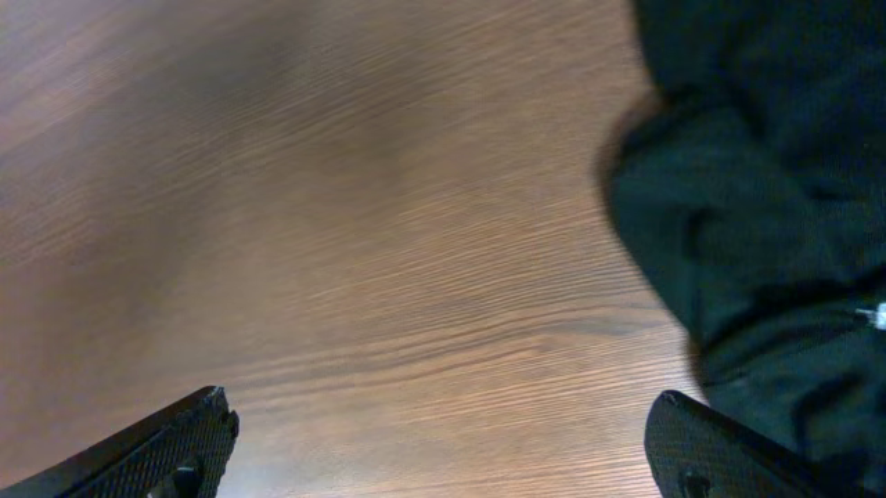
the dark cloth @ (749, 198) depth from viewpoint: 9.2 in
side offset from the jaws to the dark cloth: right by 6.4 in
